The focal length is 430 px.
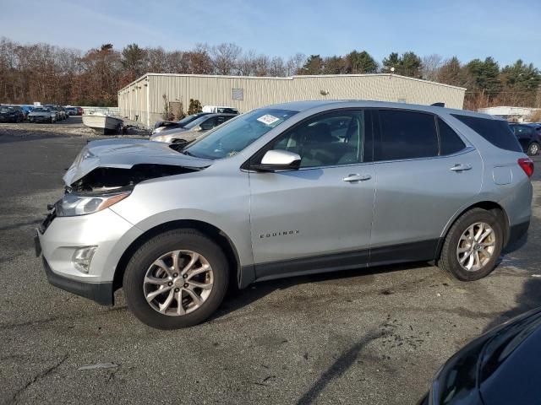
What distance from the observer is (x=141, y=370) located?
113 inches

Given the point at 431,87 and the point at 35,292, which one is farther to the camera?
the point at 431,87

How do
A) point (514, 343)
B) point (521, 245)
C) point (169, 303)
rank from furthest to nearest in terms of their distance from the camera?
point (521, 245) → point (169, 303) → point (514, 343)

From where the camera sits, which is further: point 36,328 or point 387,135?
point 387,135

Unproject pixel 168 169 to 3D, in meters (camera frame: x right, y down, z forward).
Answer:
(-0.85, -0.28, 3.58)

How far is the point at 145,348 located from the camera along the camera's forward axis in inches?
124

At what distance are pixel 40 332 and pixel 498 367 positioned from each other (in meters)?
3.15

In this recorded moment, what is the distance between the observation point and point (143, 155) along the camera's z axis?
12.2 ft

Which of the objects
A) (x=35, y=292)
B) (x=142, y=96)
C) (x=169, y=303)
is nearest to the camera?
(x=169, y=303)

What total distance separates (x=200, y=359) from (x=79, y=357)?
852 millimetres

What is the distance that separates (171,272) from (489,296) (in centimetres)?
313

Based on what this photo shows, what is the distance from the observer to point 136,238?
3.18 meters

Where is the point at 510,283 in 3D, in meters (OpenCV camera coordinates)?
(2.57, 0.88, 4.62)

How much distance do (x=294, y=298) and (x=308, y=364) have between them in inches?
42.7

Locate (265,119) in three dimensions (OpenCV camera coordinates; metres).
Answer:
(-0.04, -0.80, 4.11)

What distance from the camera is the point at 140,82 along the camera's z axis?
42438mm

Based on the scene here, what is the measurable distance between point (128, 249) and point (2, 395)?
3.81ft

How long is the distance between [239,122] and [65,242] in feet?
6.89

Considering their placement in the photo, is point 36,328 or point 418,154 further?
point 418,154

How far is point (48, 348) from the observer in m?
3.12

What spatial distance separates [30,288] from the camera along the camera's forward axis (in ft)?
13.4

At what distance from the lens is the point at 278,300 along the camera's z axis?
13.1ft

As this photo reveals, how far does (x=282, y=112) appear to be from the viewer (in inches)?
160
